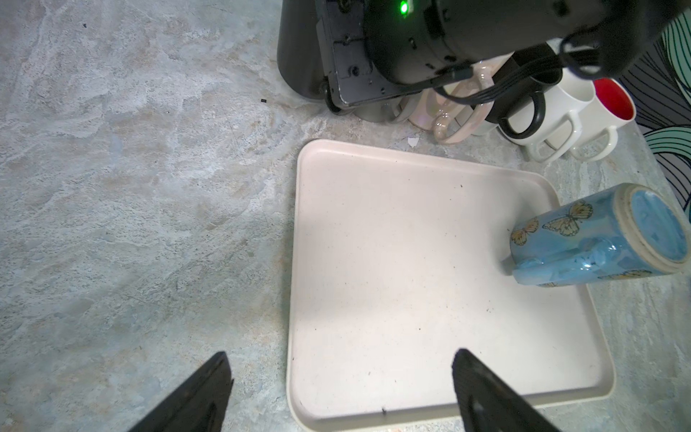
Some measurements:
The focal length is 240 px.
Q: how far are the fingertips from the beige rectangular tray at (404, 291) (mm)? -> About 183 mm.
The gripper must shift which way to line up with the blue butterfly mug, left or right? -> Right.
What forward advance puts the fingertips level with the blue butterfly mug (mm)? -> About 130 mm.
